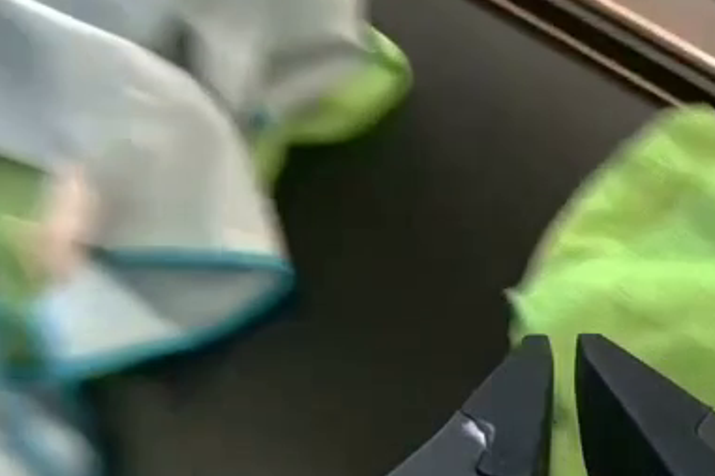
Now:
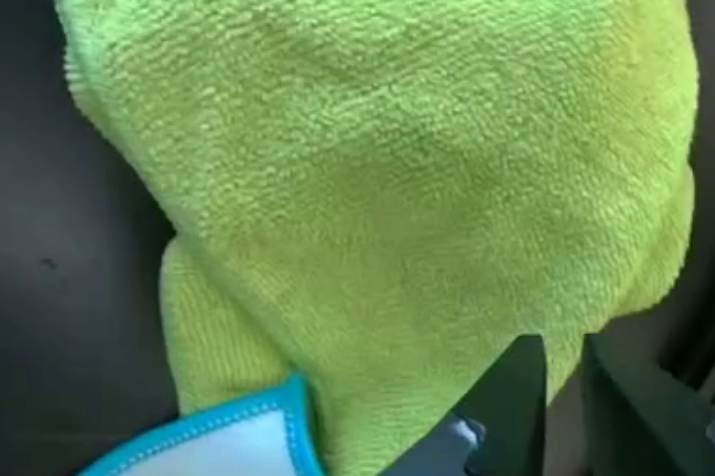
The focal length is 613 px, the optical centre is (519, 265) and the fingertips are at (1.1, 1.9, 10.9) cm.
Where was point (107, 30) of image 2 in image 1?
[545, 318]
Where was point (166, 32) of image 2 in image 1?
[572, 315]
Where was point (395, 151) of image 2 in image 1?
[689, 358]
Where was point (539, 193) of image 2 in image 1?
out of view
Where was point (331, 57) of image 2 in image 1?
[651, 317]
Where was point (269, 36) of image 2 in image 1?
[620, 311]
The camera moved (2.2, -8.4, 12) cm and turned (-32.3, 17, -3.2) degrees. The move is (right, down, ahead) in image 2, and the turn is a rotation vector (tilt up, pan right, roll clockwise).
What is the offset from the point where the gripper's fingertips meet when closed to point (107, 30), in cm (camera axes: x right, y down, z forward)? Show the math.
In image 1: (545, 318)
Lens distortion: small
Without the rotation = (545, 318) rotated by (32.3, -17, 3.2) degrees = (353, -64)
Parallax in x = 353 - 107 = 246 px
Pixels from centre = 353 - 519 = -166 px
Depth = (focal length * move right - pixels from centre * move ahead) / parallax = (613 * 2.2 - (-166) * 12) / 246 = (1348.6 - (-1992)) / 246 = 3340.6 / 246 = 13.6 cm
Right of the camera: about -9.3 cm
Down from the camera: about -5.3 cm
From the fingertips = (right, down, depth) - fingertips = (-9.3, -5.3, 13.6) - (1.1, 1.9, 10.9) = (-10.4, -7.2, 2.7) cm
Between the fingers? no
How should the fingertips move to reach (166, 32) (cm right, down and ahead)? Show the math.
In image 1: (572, 315)
Lens distortion: small
Without the rotation = (572, 315) rotated by (32.3, -17, 3.2) degrees = (385, -64)
Parallax in x = 385 - 166 = 219 px
Pixels from centre = 385 - 519 = -134 px
Depth = (focal length * move right - pixels from centre * move ahead) / parallax = (613 * 2.2 - (-134) * 12) / 219 = (1348.6 - (-1608)) / 219 = 2956.6 / 219 = 13.5 cm
Right of the camera = (x - centre x) * depth / focal length = (166 - 519) * 13.5 / 613 = -7.8 cm
Down from the camera = (y - centre y) * depth / focal length = (32 - 265) * 13.5 / 613 = -5.1 cm
From the fingertips = (right, down, depth) - fingertips = (-7.8, -5.1, 13.5) - (1.1, 1.9, 10.9) = (-8.9, -7.0, 2.6) cm
Between the fingers? no
